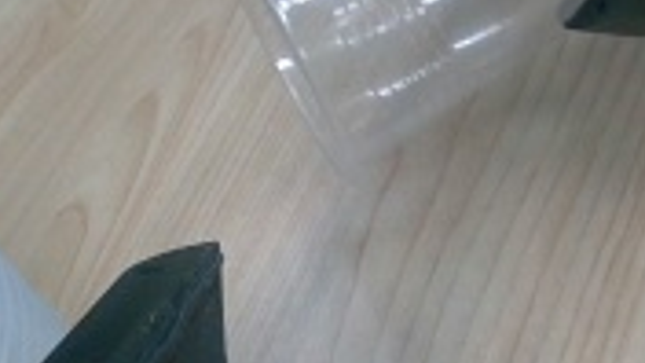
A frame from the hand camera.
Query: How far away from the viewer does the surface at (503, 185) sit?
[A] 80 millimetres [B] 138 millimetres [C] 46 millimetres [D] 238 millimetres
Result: D
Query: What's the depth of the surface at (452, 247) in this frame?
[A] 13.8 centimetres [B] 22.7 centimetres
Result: B
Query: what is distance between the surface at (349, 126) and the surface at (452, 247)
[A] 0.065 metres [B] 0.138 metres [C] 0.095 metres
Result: A
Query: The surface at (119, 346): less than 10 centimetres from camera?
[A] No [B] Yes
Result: B
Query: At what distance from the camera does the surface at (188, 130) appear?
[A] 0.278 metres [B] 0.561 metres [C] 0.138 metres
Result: A
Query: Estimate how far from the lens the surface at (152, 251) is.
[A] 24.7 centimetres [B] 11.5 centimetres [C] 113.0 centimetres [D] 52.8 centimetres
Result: A
